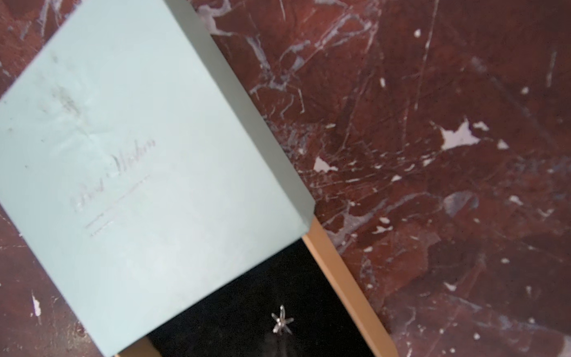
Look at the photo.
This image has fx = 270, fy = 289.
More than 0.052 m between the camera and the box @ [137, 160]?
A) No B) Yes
B
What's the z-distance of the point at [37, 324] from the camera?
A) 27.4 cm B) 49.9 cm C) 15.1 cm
C
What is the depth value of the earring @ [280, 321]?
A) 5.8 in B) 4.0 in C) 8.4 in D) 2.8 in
B
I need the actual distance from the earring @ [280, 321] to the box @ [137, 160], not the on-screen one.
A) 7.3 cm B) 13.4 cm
A
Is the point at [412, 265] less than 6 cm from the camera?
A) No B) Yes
A
